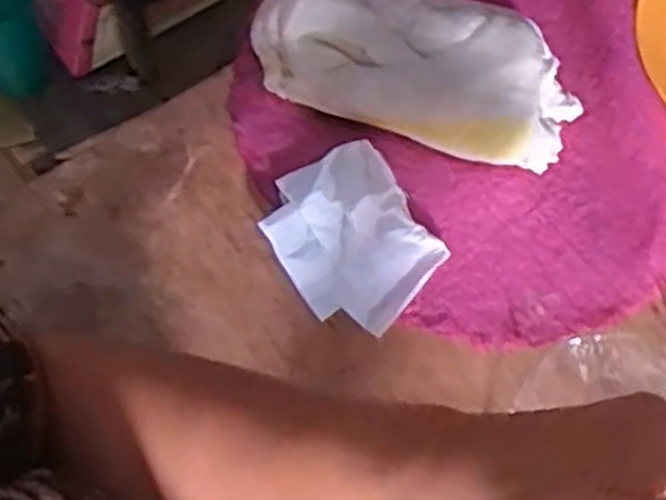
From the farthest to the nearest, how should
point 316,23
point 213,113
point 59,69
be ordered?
point 59,69, point 213,113, point 316,23

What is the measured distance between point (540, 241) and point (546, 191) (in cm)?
3.9

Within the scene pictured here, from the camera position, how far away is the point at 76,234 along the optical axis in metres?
0.59

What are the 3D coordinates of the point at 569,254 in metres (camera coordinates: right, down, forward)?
(0.161, 0.003, 0.597)

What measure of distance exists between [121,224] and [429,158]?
21.3cm

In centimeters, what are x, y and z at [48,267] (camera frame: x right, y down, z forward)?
(-18.3, 1.1, 57.4)

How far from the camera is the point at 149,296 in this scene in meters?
0.58

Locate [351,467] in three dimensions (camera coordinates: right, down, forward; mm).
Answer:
(8, 87, 359)

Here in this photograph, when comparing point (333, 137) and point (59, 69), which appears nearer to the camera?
point (333, 137)

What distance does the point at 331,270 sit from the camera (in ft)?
1.87

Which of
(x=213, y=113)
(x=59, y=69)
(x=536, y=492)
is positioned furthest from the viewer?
(x=59, y=69)

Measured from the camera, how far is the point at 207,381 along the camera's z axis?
395 millimetres

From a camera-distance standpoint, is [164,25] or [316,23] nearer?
[316,23]

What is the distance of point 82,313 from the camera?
0.56 m

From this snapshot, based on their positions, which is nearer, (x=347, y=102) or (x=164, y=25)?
(x=347, y=102)

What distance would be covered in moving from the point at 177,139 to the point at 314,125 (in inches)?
3.82

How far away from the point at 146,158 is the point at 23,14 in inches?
11.80

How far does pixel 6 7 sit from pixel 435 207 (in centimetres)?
46.1

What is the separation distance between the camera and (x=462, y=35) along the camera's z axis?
55.7 cm

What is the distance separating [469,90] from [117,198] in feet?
0.81

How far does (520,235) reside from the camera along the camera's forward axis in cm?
60.3

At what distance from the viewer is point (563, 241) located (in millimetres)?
601

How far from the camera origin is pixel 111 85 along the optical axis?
89.2 cm
